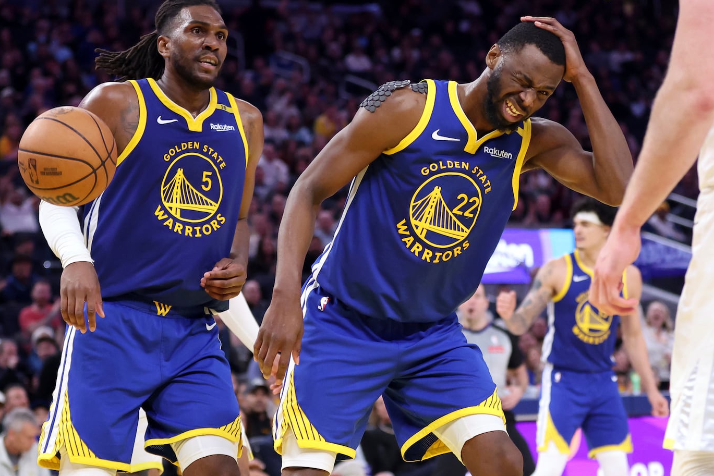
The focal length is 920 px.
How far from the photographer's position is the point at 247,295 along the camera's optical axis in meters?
10.5

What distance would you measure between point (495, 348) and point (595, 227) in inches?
53.8

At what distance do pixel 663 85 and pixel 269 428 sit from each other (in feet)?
19.3

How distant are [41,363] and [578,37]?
642 inches

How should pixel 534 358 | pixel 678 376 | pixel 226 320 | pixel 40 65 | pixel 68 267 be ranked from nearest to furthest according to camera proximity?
pixel 678 376 → pixel 68 267 → pixel 226 320 → pixel 534 358 → pixel 40 65

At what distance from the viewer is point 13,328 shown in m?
9.90

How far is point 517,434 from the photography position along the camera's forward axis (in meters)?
6.90

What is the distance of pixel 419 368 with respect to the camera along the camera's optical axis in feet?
11.5

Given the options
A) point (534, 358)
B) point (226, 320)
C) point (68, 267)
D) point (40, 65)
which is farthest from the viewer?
point (40, 65)

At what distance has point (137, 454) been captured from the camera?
4.31 m

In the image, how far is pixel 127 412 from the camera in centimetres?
348

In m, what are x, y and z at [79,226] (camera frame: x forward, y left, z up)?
(3.57, 1.07, 0.05)

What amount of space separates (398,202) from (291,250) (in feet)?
1.60

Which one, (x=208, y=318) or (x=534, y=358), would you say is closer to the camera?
(x=208, y=318)

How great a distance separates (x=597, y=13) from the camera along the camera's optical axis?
74.3 feet

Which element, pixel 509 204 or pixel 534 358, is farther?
pixel 534 358

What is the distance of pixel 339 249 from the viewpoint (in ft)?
11.7

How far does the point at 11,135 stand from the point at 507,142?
10.5 metres

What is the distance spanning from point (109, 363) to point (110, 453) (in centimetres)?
34

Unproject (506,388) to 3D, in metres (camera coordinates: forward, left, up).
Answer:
(8.11, -1.32, -1.33)

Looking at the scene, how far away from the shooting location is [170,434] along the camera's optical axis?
11.6ft

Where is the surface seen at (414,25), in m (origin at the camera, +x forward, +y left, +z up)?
(21.31, -1.32, 4.90)
